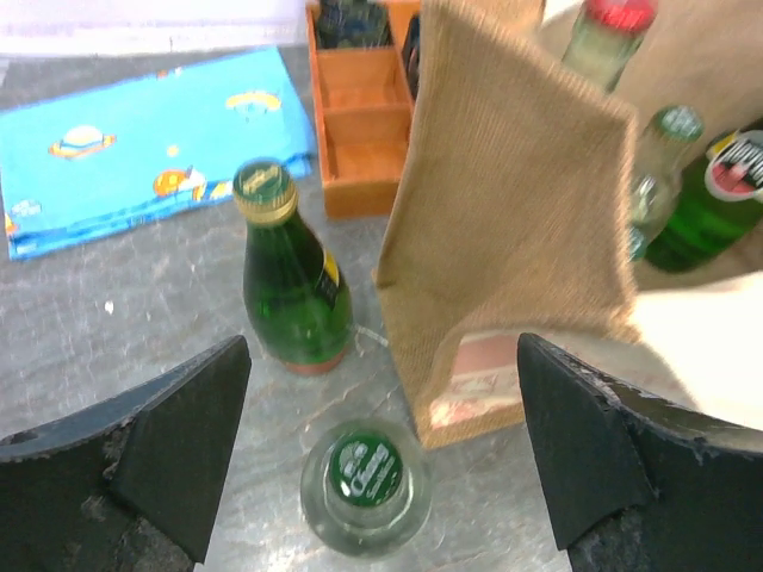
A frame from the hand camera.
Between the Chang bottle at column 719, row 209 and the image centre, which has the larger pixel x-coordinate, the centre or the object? The object
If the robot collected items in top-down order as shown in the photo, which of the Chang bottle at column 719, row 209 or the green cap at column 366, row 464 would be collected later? The green cap
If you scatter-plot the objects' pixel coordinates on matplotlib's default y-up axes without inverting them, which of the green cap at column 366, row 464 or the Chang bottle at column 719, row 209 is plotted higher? The green cap
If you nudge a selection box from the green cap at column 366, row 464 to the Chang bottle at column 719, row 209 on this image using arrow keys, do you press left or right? Right
